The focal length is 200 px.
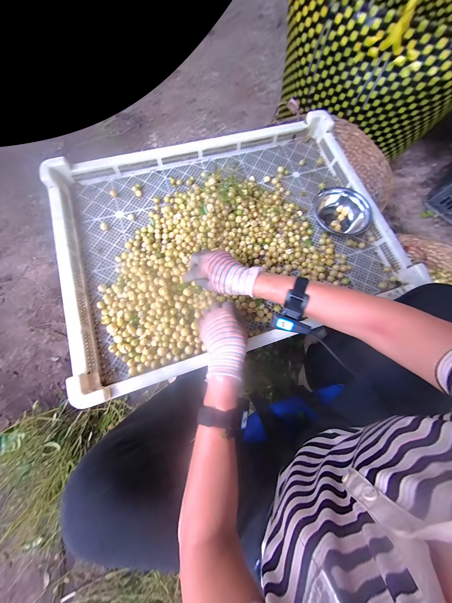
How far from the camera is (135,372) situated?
16.77 inches

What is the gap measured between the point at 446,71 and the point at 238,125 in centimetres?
81.0

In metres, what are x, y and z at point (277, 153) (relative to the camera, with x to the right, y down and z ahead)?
(0.163, -0.470, 0.641)

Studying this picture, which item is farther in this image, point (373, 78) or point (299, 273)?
point (373, 78)

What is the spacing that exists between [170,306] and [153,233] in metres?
0.21

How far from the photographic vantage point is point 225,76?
118.9cm

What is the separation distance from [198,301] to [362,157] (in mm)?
957

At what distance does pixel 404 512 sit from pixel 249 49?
2.12m

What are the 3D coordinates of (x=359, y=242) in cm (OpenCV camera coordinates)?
(37.1, -16.5, 56.2)

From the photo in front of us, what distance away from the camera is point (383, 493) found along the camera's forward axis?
6.88 inches

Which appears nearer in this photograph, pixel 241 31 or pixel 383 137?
pixel 383 137

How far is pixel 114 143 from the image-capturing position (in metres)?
1.02

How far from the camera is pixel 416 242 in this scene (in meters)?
0.72

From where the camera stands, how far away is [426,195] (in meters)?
1.05

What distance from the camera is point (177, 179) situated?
576 mm

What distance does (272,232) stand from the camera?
0.54 m

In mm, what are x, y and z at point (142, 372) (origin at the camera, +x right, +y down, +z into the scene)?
(-174, 148, 421)

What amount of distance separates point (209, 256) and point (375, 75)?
3.067 feet

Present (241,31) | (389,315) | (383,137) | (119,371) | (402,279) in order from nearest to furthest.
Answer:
(389,315) → (119,371) → (402,279) → (383,137) → (241,31)

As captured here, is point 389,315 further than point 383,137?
No

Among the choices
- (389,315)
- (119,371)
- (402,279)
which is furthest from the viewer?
(402,279)

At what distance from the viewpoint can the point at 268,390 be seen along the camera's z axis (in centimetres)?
68.4

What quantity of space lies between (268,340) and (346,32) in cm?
103.8
